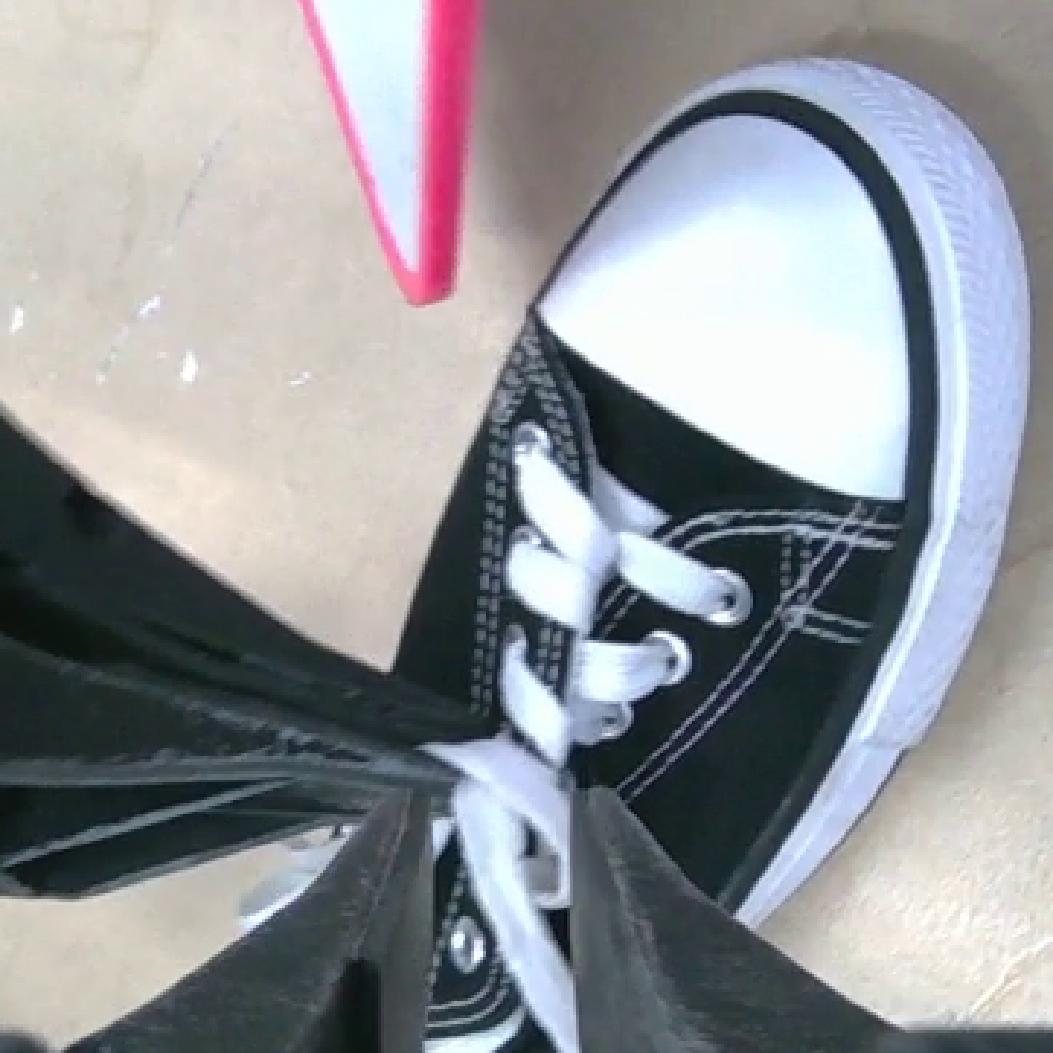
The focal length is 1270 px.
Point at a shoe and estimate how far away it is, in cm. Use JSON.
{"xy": [717, 551], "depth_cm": 19.6}
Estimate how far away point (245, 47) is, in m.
0.289
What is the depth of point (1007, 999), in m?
0.208
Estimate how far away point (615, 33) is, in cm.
23.6
